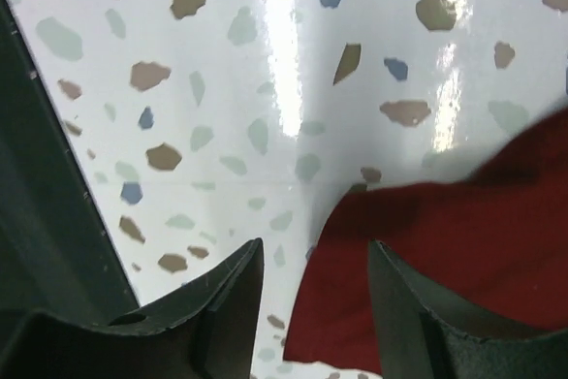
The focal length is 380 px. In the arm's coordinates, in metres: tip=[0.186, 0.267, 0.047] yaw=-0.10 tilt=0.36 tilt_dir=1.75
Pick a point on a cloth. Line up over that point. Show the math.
Cloth: at (520, 237)
Spot straight below the gripper: (324, 190)
Offset right in the picture ≈ 0.096 m
Offset up in the picture ≈ -0.018 m
Picture right, in the arm's axes = (cos(yaw), sin(yaw)) = (cos(-0.10), sin(-0.10)) = (0.995, -0.100)
Picture up, in the arm's axes = (-sin(yaw), cos(yaw)) = (0.100, 0.995)
Move = offset right × picture right + offset up × picture up = 0.096 × (0.995, -0.100) + (-0.018) × (0.100, 0.995) = (0.094, -0.028) m
Target = tip + move = (0.186, 0.267) + (0.094, -0.028) = (0.280, 0.239) m
Distance to move = √(0.094² + (-0.028)²) = 0.098 m
Lined up before the move (within 0.02 m)? 0.098 ≥ 0.02, so no
